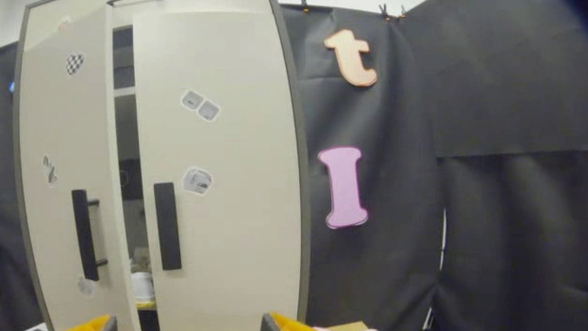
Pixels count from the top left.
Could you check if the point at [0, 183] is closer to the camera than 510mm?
no

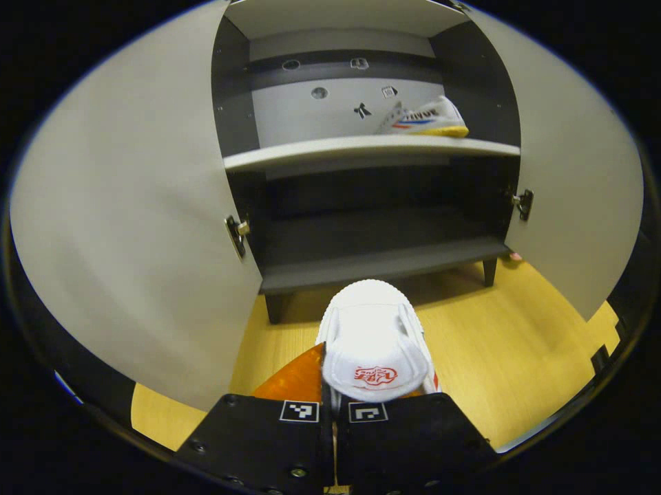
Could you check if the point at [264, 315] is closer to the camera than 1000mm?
yes

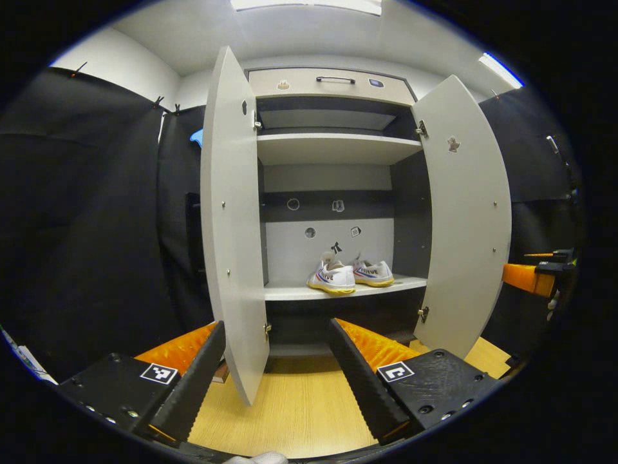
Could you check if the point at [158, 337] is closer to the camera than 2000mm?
yes

